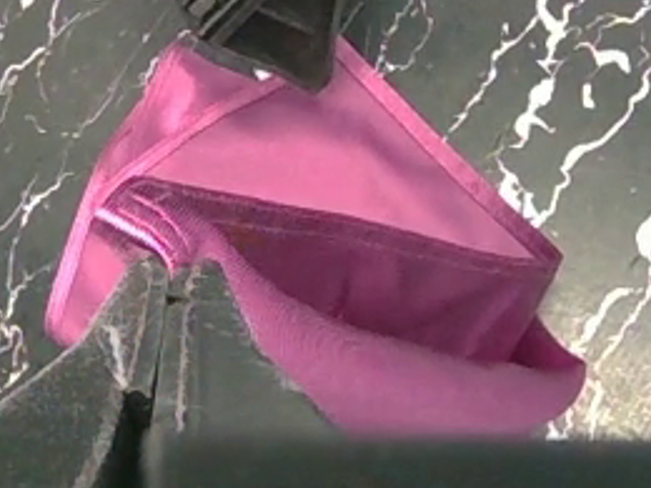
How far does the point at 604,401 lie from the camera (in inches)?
18.02

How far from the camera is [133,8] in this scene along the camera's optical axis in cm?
52.5

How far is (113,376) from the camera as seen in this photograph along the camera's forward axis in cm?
9.8

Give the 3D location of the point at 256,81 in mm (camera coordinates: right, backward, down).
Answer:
(-33, -495, -75)

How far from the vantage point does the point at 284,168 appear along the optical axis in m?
0.487

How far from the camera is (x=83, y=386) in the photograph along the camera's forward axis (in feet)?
0.317

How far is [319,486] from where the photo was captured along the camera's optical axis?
0.034 metres

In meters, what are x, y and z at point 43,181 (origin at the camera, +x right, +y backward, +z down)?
(-0.136, -0.512, -0.030)

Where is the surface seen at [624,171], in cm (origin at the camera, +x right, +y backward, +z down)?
(12.6, -47.6, -3.2)

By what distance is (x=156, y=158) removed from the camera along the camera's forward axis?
0.482 meters

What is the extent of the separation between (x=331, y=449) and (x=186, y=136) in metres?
0.456

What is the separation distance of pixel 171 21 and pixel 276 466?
50.6cm

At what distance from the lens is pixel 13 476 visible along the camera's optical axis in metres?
0.075

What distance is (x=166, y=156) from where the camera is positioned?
19.05 inches
